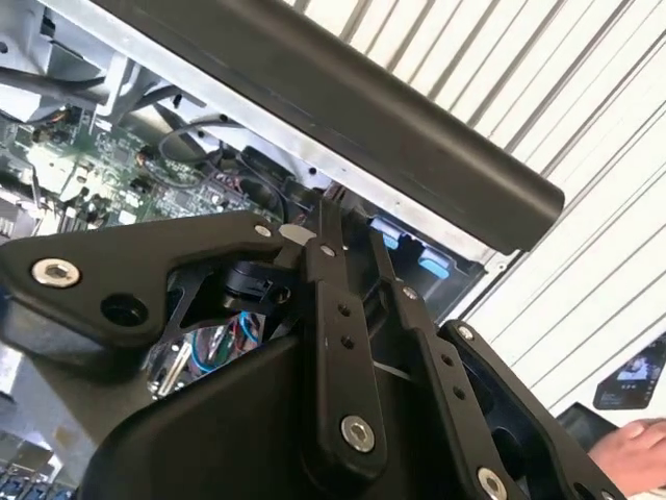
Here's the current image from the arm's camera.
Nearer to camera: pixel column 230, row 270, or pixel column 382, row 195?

In the comparison between pixel column 230, row 270 and pixel column 382, row 195, the closer to the camera is pixel column 230, row 270.

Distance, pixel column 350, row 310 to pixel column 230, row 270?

Taking depth into account, pixel column 350, row 310 and pixel column 230, row 270 are 3.4 centimeters apart.

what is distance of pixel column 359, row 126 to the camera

Pixel column 359, row 126 has a depth from the camera of 17.1 centimeters.

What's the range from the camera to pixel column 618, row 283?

Along the camera's viewing axis, pixel column 618, row 283 is 38.0 centimeters out.

